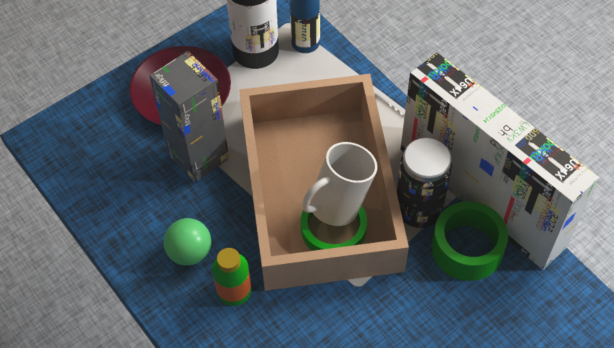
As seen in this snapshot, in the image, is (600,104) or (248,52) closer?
(248,52)

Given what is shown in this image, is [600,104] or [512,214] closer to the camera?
[512,214]

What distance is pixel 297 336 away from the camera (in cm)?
131.3

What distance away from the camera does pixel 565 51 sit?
8.435ft

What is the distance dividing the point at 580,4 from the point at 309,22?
54.71 inches

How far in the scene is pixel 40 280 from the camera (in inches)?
87.78

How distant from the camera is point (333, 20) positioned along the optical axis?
2.638m

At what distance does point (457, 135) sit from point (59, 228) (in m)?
1.284

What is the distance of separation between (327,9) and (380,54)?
21.3cm

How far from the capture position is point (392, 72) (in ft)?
8.336

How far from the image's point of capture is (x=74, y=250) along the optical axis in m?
2.270

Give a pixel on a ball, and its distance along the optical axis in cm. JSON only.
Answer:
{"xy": [187, 241], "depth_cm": 132.2}

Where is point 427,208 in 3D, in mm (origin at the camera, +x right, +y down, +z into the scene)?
(169, 48, 1346)

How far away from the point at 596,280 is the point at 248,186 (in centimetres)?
52.1

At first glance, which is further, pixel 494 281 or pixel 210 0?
pixel 210 0

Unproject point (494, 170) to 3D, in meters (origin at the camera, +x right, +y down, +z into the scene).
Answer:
(0.254, -0.004, 1.296)

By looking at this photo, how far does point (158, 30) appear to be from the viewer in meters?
2.629

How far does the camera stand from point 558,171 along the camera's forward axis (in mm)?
1223
